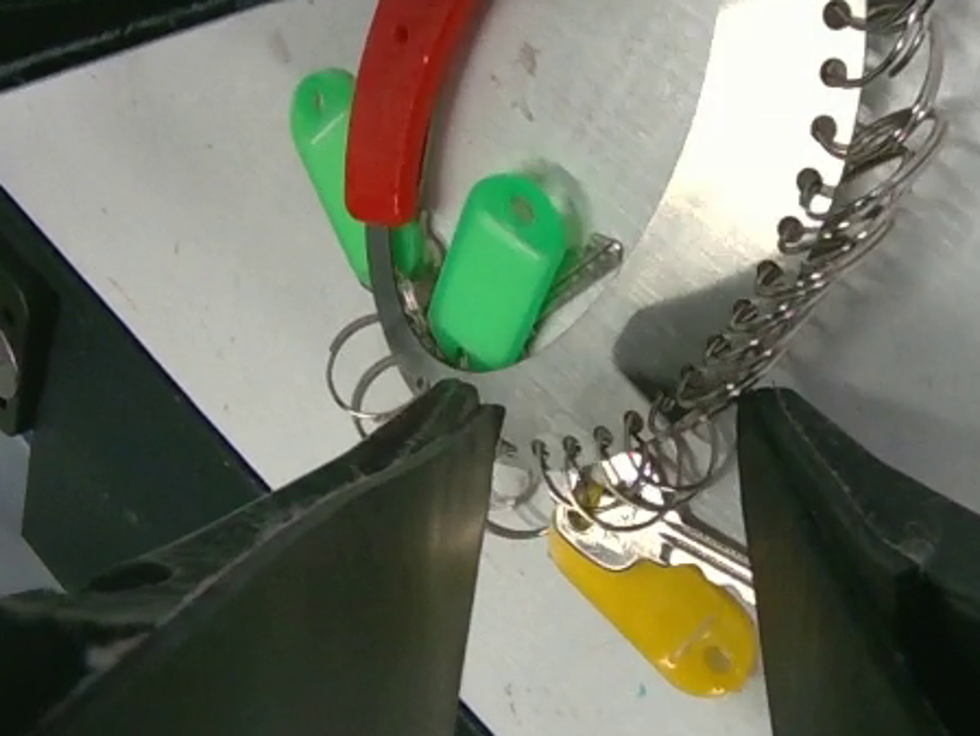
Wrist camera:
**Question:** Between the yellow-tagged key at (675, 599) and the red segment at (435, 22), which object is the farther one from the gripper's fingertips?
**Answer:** The red segment.

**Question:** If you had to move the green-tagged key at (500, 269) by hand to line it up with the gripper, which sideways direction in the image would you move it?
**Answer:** Right.

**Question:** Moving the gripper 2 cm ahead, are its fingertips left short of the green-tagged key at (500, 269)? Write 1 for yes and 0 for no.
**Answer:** 1

